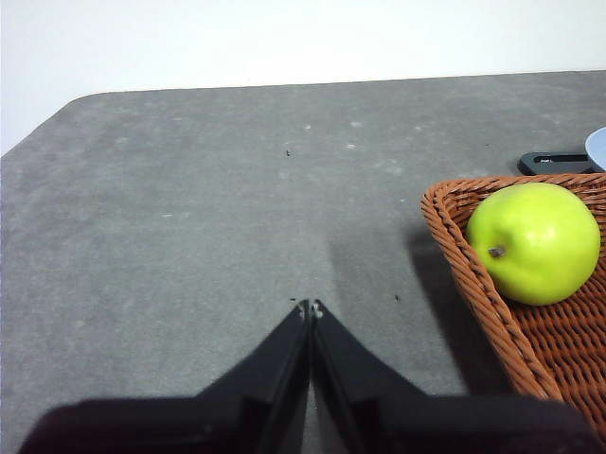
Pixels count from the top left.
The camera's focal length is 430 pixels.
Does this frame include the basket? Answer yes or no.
yes

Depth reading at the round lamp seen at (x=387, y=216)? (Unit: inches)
No round lamp in view, so I can't say.

